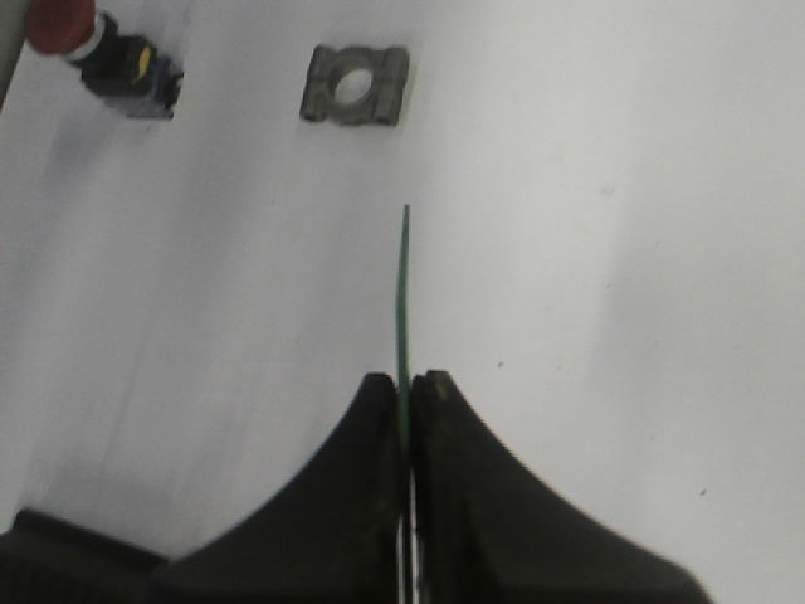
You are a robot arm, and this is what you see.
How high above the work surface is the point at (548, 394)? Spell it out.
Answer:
Zero millimetres.
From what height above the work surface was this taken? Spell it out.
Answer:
Two hundred seventy-seven millimetres.
